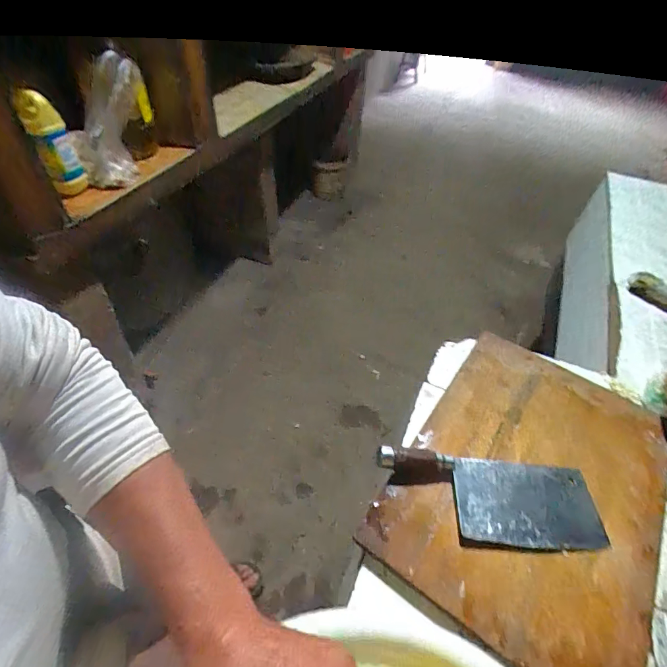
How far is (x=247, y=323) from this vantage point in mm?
1615

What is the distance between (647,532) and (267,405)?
4.327ft

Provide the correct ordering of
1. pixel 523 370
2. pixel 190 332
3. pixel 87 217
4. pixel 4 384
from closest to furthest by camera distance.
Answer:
pixel 4 384 < pixel 523 370 < pixel 87 217 < pixel 190 332

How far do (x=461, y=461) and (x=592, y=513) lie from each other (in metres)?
0.177

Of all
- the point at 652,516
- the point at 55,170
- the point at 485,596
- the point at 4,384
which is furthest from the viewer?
the point at 55,170

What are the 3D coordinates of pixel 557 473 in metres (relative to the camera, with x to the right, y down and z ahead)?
(0.311, 0.195, 0.538)

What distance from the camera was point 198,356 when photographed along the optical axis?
1.537 metres

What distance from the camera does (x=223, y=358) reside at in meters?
1.571

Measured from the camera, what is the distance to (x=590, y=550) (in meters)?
0.482

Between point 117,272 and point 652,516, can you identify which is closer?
point 652,516

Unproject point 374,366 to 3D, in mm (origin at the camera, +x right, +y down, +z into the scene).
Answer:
(179, 141, 1679)

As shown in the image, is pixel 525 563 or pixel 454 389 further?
pixel 454 389

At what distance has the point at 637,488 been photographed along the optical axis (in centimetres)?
53.6

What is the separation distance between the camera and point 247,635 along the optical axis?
0.240 m

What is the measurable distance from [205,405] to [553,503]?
53.22 inches

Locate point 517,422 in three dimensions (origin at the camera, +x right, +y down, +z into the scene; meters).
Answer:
(0.282, 0.137, 0.596)

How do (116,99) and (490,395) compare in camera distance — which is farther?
(116,99)

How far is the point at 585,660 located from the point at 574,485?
0.633ft

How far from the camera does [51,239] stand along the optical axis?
92.0cm

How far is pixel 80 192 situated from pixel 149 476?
3.152 feet

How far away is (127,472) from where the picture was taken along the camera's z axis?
0.279m

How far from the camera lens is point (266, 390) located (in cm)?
170.6

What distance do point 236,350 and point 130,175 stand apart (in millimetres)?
787
